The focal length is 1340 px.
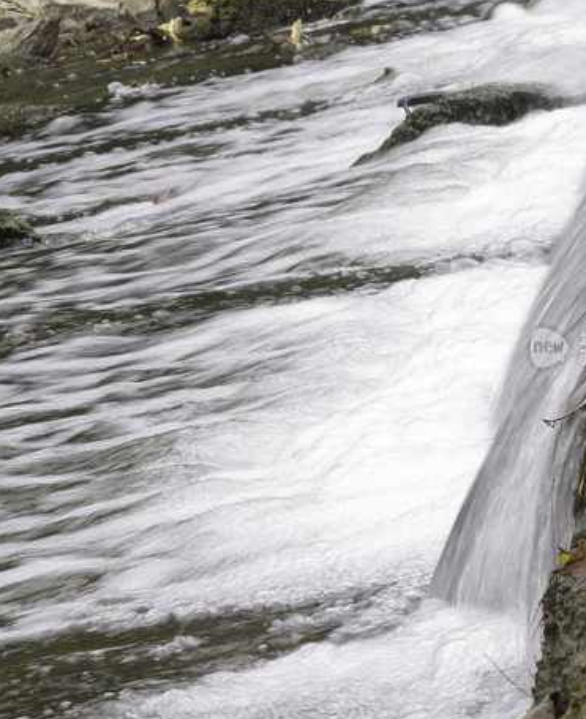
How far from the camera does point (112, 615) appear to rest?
8.17 feet

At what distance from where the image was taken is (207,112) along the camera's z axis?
748cm

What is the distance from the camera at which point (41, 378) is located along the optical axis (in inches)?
161

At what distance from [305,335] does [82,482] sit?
96cm

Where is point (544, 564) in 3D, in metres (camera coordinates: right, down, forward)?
(0.36, 0.29, 1.91)

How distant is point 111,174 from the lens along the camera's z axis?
664cm

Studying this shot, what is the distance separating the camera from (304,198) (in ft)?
18.2

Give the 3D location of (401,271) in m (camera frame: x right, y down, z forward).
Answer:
(0.35, -0.29, 4.31)

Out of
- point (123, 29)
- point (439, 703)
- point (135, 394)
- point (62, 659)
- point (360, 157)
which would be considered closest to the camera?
point (439, 703)

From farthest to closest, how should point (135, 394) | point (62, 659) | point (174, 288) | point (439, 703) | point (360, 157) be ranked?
point (360, 157)
point (174, 288)
point (135, 394)
point (62, 659)
point (439, 703)

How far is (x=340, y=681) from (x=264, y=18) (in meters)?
8.03

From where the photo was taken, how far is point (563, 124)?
5343 millimetres

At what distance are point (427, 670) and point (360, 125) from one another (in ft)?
16.0

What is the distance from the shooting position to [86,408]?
12.3 feet

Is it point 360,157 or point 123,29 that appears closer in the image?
point 360,157

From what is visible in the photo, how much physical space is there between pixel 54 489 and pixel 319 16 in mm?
6953

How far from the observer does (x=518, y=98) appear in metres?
5.65

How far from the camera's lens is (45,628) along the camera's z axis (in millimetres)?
2481

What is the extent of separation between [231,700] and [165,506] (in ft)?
3.20

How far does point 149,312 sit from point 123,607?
2125mm

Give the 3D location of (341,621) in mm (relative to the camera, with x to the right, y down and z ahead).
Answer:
(83, 442, 2261)

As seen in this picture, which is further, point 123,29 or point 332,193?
point 123,29
